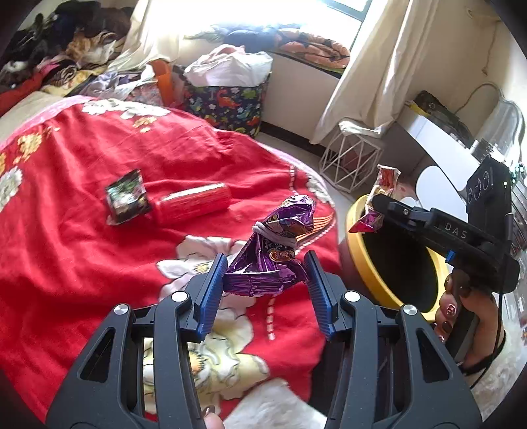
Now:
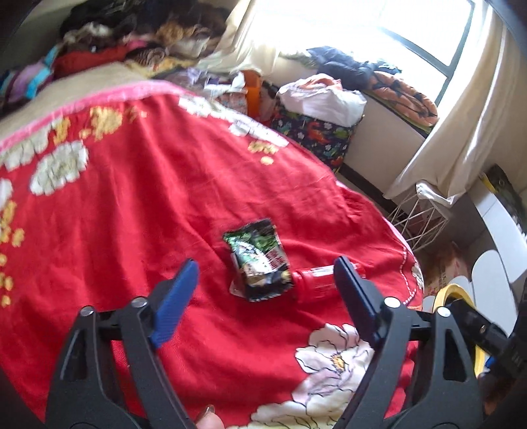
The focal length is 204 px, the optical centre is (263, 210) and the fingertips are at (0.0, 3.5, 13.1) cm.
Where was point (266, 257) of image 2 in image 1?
[132, 193]
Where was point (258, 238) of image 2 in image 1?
[129, 183]
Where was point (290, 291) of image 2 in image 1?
[149, 213]
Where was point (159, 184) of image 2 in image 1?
[63, 171]
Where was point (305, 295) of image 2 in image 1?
[164, 215]
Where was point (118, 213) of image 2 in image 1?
[41, 198]
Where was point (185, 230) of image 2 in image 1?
[81, 193]
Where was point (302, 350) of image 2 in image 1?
[167, 260]
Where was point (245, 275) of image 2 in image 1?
[114, 208]
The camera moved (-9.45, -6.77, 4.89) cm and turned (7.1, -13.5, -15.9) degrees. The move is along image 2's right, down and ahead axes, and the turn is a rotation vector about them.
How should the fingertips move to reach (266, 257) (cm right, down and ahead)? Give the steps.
Same point in image 1: (132, 193)
Lens distortion: too large to triangulate
Depth by eye: about 17.4 cm
Right of the camera = (x - centre x) * depth / focal length = (266 - 263) * 17.4 / 204 = 0.3 cm
Down from the camera = (y - centre y) * depth / focal length = (257 - 210) * 17.4 / 204 = 4.0 cm
From the fingertips = (right, down, depth) - fingertips = (0.3, 4.0, 17.4) - (0.0, 3.5, 13.1) = (0.3, 0.5, 4.3) cm
Would closing now pinch that exact spot? no
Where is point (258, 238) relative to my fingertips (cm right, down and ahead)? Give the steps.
Same point in image 1: (129, 183)
Lens distortion: too large to triangulate
Depth by eye: about 18.8 cm
Right of the camera = (x - centre x) * depth / focal length = (258 - 263) * 18.8 / 204 = -0.5 cm
Down from the camera = (y - centre y) * depth / focal length = (238 - 210) * 18.8 / 204 = 2.6 cm
From the fingertips = (right, down, depth) - fingertips = (-0.5, 2.6, 18.8) - (0.0, 3.5, 13.1) = (-0.5, -0.9, 5.7) cm
Would closing now pinch that exact spot? no
